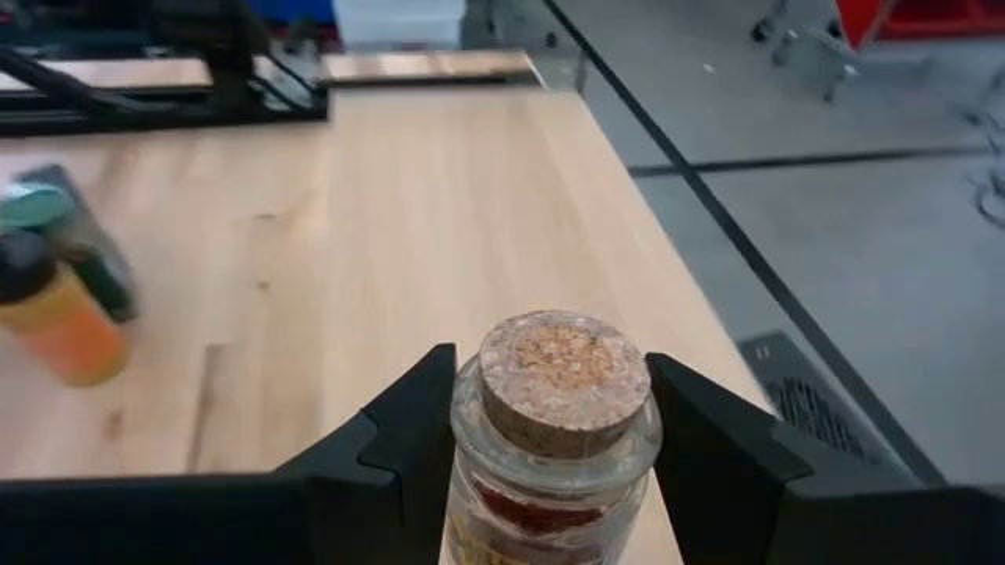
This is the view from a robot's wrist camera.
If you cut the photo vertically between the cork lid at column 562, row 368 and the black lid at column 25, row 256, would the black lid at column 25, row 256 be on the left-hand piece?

yes

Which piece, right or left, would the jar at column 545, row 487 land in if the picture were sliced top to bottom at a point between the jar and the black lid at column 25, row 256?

right

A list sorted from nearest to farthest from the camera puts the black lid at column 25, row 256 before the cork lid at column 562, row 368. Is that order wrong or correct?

wrong

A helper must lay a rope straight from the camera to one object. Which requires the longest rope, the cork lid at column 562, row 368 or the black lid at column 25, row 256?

the black lid

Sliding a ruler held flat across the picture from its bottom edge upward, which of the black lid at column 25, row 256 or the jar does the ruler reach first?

the jar

